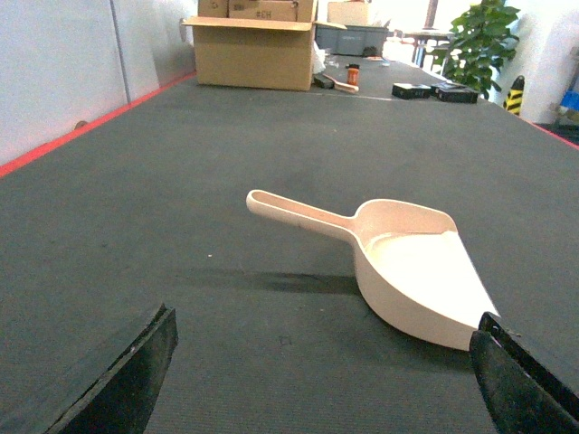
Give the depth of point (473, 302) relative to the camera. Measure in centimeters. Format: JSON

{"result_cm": 39.7}

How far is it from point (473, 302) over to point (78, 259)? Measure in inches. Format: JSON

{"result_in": 18.6}

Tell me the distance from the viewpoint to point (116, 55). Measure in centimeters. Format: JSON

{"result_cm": 108.5}

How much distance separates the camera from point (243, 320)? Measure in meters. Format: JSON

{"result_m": 0.368}

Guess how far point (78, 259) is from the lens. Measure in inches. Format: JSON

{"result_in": 17.5}

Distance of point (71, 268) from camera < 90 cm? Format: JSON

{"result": true}

